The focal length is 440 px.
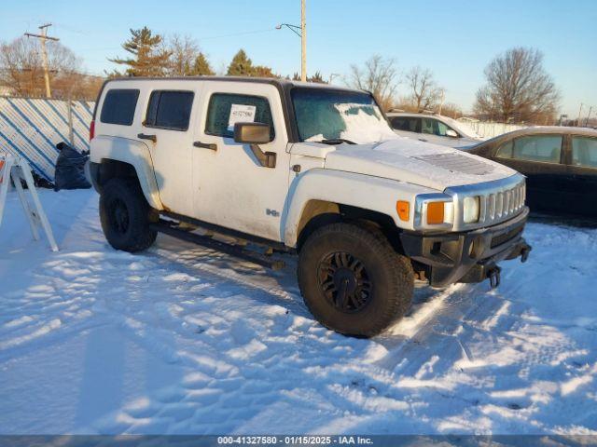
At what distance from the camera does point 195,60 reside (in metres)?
42.9

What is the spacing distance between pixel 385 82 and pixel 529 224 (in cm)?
4647

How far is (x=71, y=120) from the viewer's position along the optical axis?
11023 millimetres

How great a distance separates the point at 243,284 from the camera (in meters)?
4.56

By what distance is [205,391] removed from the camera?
8.97ft

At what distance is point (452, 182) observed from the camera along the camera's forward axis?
311 centimetres

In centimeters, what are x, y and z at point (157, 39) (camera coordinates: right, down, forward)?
(-1337, -1743, 4209)

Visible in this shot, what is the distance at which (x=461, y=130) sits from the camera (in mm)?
11984

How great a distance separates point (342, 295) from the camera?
3.47 meters

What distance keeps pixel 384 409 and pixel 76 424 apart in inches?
68.6

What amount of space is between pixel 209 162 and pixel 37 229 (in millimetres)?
3241

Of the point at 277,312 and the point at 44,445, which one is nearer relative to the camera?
the point at 44,445

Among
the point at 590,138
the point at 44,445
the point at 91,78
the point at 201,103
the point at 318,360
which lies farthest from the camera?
the point at 91,78

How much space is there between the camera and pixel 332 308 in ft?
11.6

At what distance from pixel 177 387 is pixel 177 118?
2911 millimetres

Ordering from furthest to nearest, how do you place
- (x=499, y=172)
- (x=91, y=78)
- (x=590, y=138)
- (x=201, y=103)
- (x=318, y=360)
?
(x=91, y=78)
(x=590, y=138)
(x=201, y=103)
(x=499, y=172)
(x=318, y=360)

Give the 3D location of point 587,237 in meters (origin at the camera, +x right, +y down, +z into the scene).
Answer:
(4.04, 0.20, 6.23)

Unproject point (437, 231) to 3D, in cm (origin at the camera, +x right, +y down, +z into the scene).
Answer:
(96, 5, 306)

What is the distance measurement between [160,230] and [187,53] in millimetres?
41578

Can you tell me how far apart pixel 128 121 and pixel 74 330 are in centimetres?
267

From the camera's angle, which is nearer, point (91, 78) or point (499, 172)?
point (499, 172)

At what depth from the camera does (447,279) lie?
3.14 meters

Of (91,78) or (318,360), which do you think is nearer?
(318,360)
